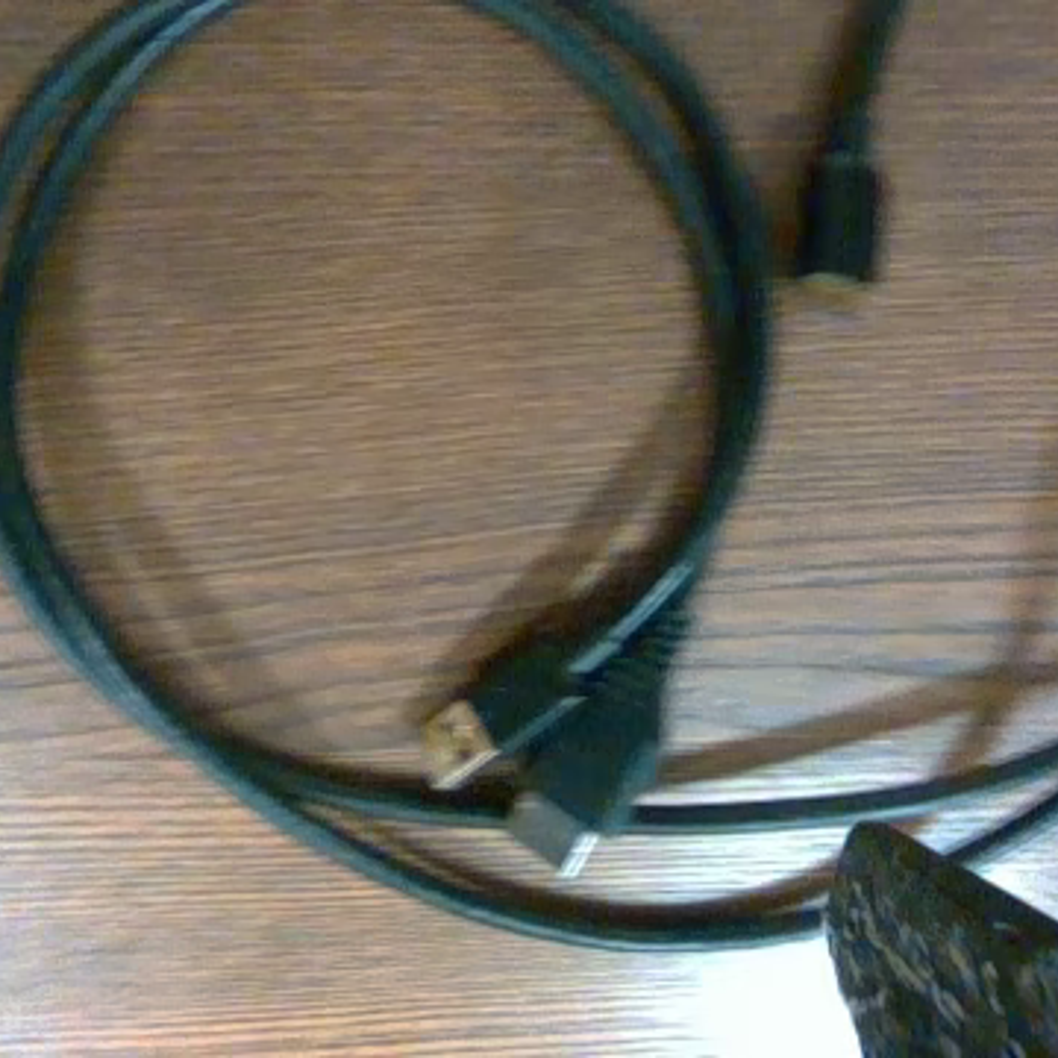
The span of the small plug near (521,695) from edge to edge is 14 mm.
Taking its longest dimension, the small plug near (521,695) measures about 34 mm.
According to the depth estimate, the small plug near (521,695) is 171 mm from the camera.
